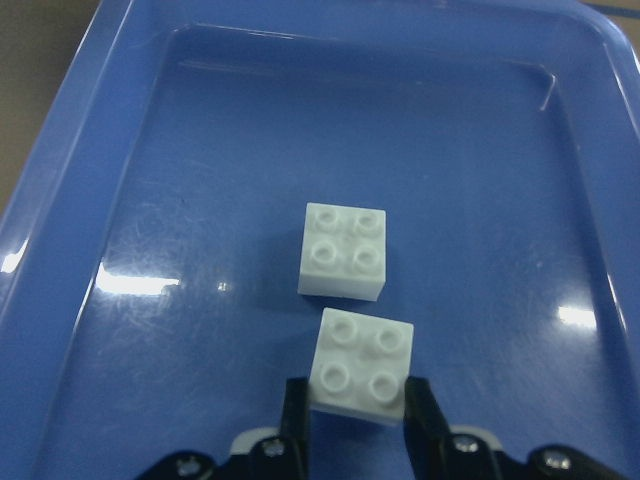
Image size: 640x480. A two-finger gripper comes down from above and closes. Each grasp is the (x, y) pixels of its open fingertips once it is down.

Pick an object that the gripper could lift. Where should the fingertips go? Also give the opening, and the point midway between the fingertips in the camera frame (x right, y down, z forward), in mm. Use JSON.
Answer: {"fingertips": [[273, 251], [404, 266]], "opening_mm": 54, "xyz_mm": [7, 8, 190]}

